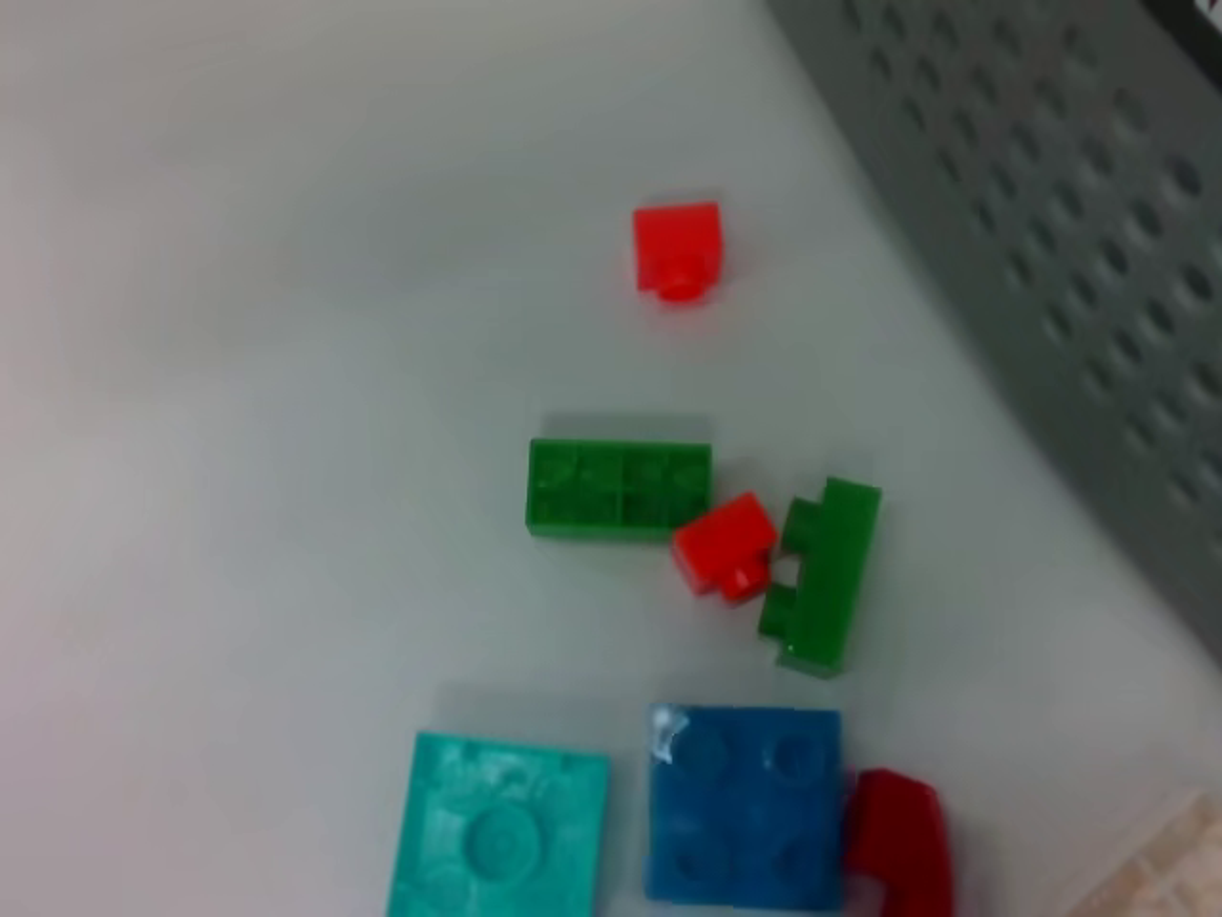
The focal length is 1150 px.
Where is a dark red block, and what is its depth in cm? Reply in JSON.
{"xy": [896, 845], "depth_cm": 18.2}
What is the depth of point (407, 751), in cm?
19.8
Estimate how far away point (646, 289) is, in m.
0.219
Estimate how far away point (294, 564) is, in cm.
20.8
